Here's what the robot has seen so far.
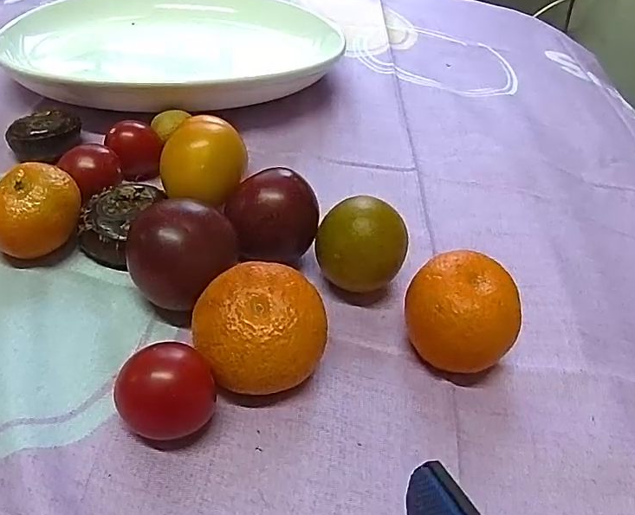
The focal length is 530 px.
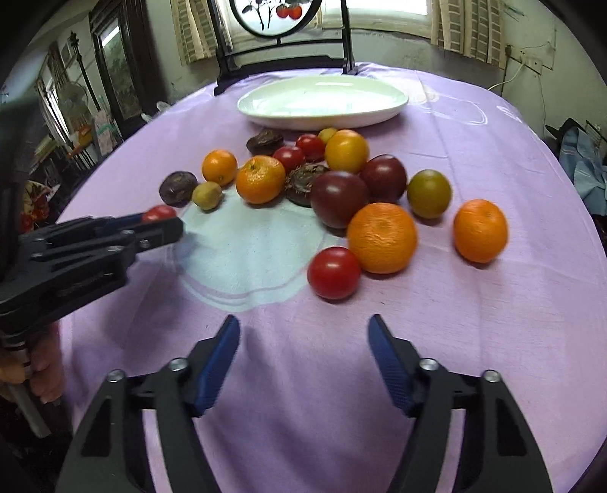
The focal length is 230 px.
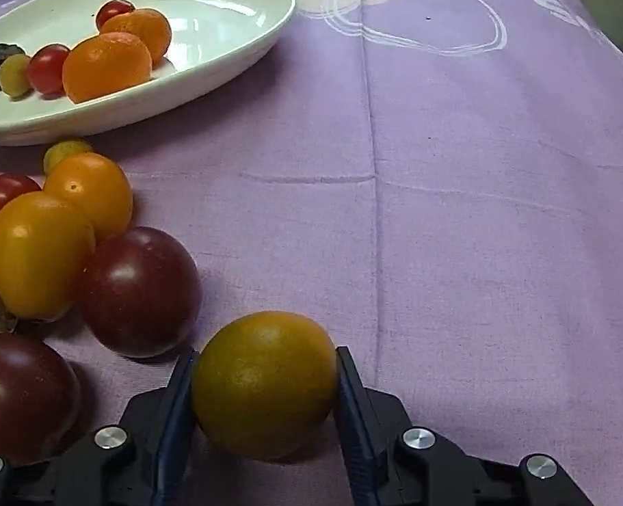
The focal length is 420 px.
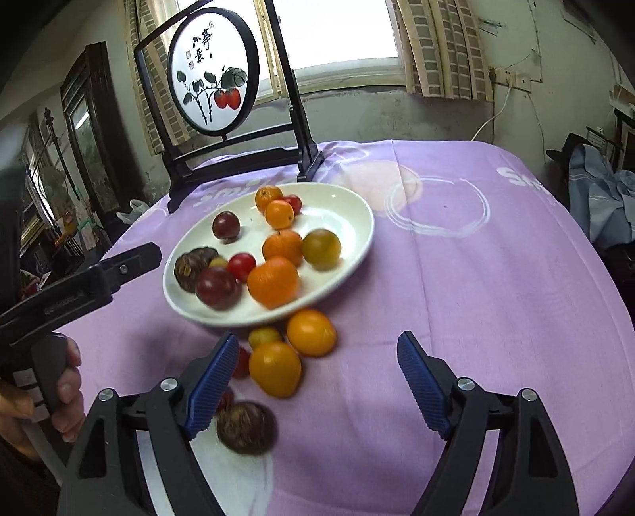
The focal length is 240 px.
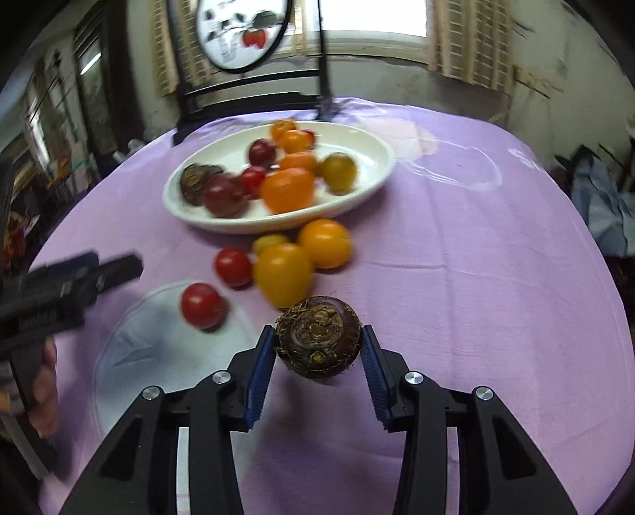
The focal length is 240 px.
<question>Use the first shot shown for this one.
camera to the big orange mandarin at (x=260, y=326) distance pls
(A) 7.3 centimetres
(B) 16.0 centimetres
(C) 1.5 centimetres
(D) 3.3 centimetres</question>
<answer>B</answer>
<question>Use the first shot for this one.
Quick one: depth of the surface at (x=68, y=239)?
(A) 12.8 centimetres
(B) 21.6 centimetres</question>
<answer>B</answer>
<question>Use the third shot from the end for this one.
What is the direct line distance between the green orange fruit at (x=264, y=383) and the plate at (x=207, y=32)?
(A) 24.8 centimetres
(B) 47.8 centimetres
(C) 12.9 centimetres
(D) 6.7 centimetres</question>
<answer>A</answer>
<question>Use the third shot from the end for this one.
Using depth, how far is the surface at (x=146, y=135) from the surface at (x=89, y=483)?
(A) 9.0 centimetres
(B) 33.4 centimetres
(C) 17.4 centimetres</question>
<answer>C</answer>
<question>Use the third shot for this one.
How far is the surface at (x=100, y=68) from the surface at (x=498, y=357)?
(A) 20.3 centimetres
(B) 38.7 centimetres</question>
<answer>A</answer>
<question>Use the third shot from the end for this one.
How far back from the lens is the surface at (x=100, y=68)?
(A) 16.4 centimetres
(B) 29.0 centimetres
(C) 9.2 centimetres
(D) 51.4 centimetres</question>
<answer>A</answer>
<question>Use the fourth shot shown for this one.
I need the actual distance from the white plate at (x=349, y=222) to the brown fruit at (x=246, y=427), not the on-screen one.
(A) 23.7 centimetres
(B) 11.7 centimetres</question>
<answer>A</answer>
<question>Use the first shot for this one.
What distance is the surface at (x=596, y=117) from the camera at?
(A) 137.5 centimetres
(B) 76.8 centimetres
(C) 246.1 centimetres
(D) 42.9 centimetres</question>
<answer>D</answer>
